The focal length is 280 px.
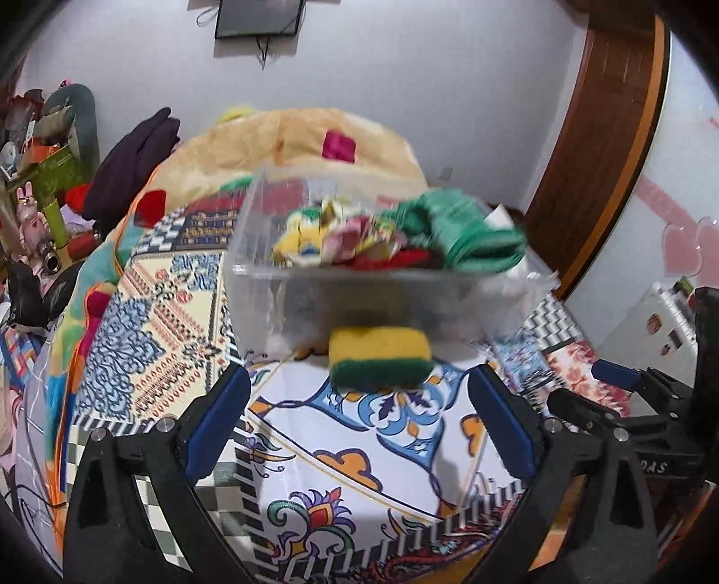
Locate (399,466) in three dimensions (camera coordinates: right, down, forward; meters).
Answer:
(0.023, 0.105, 0.138)

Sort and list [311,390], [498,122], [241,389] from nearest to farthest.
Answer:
[241,389]
[311,390]
[498,122]

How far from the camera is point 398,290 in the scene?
159 millimetres

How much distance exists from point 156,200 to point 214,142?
8.69 inches

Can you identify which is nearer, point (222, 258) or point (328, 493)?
point (328, 493)

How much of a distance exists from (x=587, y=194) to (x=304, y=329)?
79.83 inches

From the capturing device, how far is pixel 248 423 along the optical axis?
0.140 meters

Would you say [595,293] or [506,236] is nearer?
[506,236]

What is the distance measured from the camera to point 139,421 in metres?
0.115

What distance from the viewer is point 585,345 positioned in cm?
26.7

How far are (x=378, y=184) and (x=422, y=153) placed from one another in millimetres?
1169

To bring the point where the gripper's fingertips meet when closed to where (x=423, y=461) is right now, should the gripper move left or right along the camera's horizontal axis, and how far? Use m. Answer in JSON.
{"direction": "right", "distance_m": 0.039}

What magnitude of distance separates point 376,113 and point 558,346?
57.56 inches

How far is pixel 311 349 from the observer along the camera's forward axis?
19.0 centimetres

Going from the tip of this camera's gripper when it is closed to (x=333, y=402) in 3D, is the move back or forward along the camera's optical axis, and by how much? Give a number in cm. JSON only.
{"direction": "forward", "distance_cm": 3.4}

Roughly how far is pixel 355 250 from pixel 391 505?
5.55 inches

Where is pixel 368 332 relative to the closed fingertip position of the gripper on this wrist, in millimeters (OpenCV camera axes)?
(5, -9, 37)

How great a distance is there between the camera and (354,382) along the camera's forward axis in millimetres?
165

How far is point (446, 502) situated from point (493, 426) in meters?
0.089

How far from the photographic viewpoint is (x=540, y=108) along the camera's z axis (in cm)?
133.6

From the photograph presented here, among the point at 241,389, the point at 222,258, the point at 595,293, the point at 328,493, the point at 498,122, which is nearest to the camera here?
the point at 241,389

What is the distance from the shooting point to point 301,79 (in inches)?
41.66

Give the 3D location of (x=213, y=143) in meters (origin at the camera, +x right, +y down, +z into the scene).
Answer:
(-0.365, -0.366, 0.547)

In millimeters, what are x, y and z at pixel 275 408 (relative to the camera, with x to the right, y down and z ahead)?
(-51, 72, 152)

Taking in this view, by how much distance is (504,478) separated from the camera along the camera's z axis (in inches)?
5.35

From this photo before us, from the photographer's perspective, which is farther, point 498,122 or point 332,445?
point 498,122

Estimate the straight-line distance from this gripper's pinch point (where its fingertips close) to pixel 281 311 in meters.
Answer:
0.054
